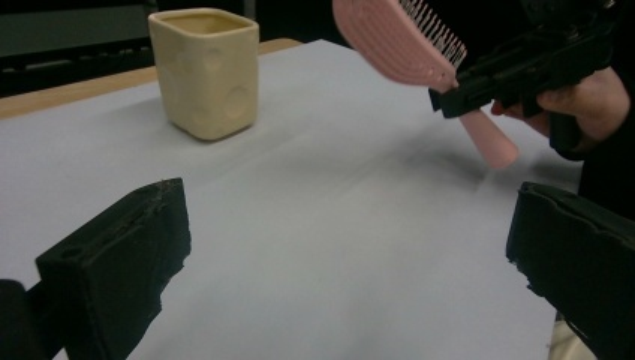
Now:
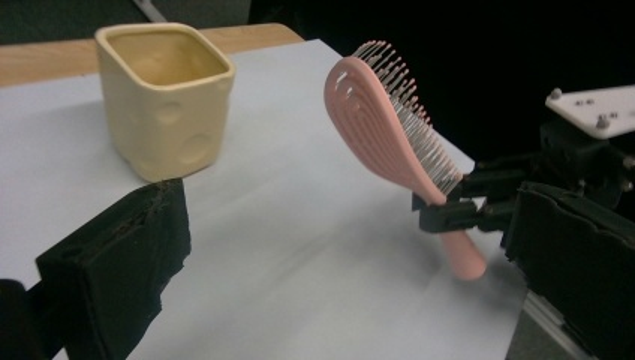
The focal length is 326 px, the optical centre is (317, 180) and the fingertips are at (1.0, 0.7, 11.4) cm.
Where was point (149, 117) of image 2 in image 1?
[197, 66]
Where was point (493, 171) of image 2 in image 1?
[495, 57]
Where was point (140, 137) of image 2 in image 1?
[191, 90]
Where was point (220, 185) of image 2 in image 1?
[262, 139]
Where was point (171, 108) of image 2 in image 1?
[213, 55]
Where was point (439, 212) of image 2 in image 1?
[456, 91]
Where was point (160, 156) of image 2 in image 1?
[210, 106]
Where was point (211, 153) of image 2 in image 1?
[251, 110]
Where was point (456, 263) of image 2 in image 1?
[484, 149]
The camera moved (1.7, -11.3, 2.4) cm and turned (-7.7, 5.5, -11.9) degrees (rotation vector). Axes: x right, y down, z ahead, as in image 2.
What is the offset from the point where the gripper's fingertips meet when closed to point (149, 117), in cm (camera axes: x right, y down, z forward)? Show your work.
In image 1: (197, 66)
Lens distortion: small
With the camera's turn undone = (197, 66) rotated by (7.7, -5.5, 11.9) degrees = (185, -20)
Disparity in y = -20 - 117 = -137 px
Pixels from centre = -20 - 180 = -200 px
Depth = (focal length · move down - pixels from centre · move ahead) / disparity = (326 · (-11.3) - (-200) · 2.4) / (-137) = (-3683.8 - (-480)) / (-137) = -3203.8 / (-137) = 23.4 cm
Right of the camera = (x - centre x) · depth / focal length = (149 - 317) · 23.4 / 326 = -12.1 cm
Down from the camera = (y - centre y) · depth / focal length = (117 - 180) · 23.4 / 326 = -4.5 cm
Offset = (right, down, depth) - fingertips = (-12.1, -4.5, 23.4) - (1.0, 0.7, 11.4) = (-13.1, -5.2, 12.0) cm
Would the fingertips close on that exact spot? no
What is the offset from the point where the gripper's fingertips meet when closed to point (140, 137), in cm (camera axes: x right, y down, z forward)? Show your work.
In image 1: (191, 90)
Lens distortion: small
With the camera's turn undone = (191, 90) rotated by (7.7, -5.5, 11.9) degrees = (174, 6)
Disparity in y = 6 - 137 = -131 px
Pixels from centre = 6 - 180 = -174 px
Depth = (focal length · move down - pixels from centre · move ahead) / disparity = (326 · (-11.3) - (-174) · 2.4) / (-131) = (-3683.8 - (-417.6)) / (-131) = -3266.2 / (-131) = 24.9 cm
Right of the camera ≈ -13.7 cm
Down from the camera ≈ -3.3 cm
Offset = (right, down, depth) - fingertips = (-13.7, -3.3, 24.9) - (1.0, 0.7, 11.4) = (-14.7, -4.0, 13.5) cm
Would the fingertips close on that exact spot? no
